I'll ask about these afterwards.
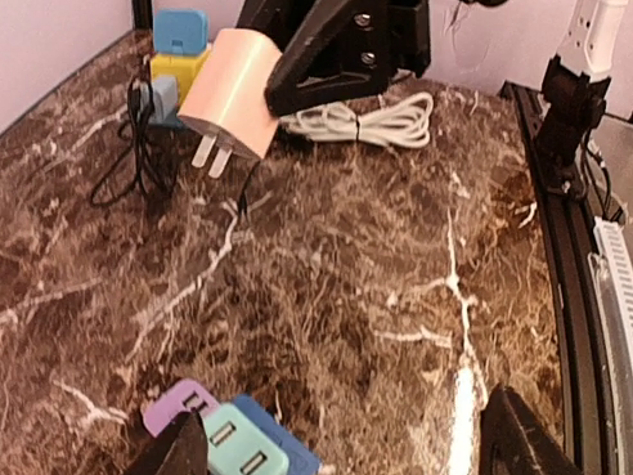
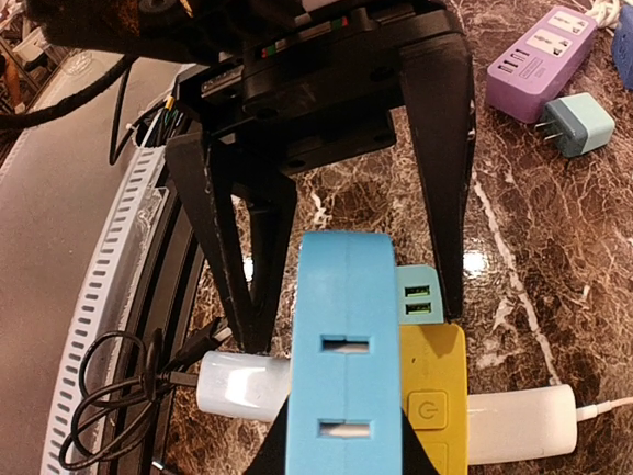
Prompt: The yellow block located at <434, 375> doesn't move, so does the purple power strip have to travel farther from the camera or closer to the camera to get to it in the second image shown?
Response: closer

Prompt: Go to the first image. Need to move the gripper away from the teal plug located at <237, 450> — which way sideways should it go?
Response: right

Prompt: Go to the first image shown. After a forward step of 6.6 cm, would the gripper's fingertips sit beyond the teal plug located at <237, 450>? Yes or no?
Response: Yes.

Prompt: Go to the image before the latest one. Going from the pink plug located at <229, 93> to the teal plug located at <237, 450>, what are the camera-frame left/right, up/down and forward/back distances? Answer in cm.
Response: right by 0.1, down by 14.2, back by 0.5

